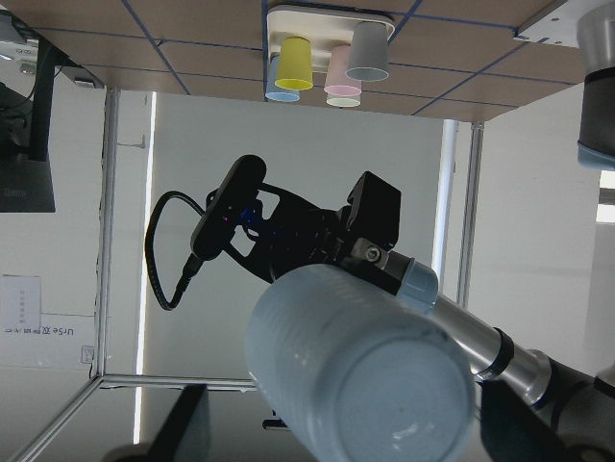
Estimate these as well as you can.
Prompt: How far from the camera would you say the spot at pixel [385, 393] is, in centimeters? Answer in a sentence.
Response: Measured from the camera, the spot at pixel [385, 393] is 13.4cm away.

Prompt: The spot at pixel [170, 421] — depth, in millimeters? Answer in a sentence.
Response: In camera coordinates, the spot at pixel [170, 421] has a depth of 121mm.

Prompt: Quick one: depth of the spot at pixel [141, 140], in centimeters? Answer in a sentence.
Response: The camera is separated from the spot at pixel [141, 140] by 240.4cm.

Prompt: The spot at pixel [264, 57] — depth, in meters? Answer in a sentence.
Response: Looking through the camera, the spot at pixel [264, 57] is about 0.993m away.

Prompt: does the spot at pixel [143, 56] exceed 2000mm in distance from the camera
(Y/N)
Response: N.

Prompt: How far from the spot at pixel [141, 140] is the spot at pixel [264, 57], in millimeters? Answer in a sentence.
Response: The real-world distance between the spot at pixel [264, 57] and the spot at pixel [141, 140] is approximately 1626mm.

